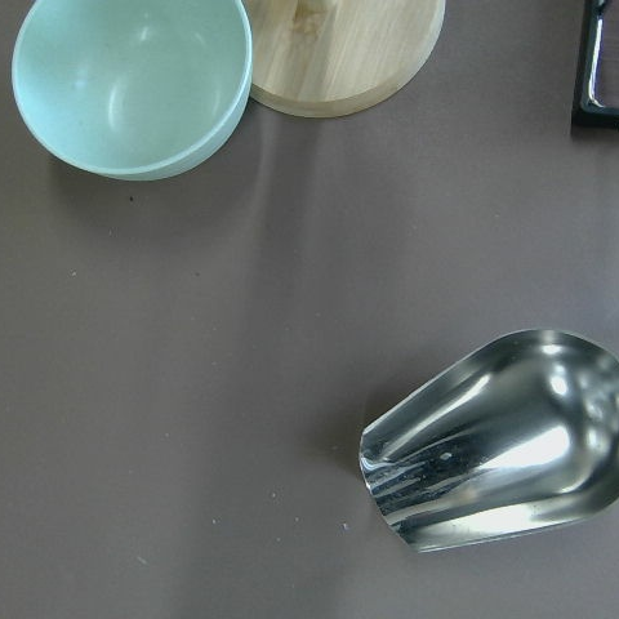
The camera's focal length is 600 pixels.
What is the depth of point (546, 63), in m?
0.362
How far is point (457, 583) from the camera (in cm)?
32.6
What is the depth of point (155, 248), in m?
0.367
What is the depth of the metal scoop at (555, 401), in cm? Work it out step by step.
Actual size: about 9.6 cm
Opposite edges: (538, 330), (585, 518)
Size in the image = sqrt((585 - 538)^2 + (518 - 330)^2) = 194 px
Distance from the camera = focal length * actual size / size in the image = 600 * 9.6 / 194 = 29.7 cm
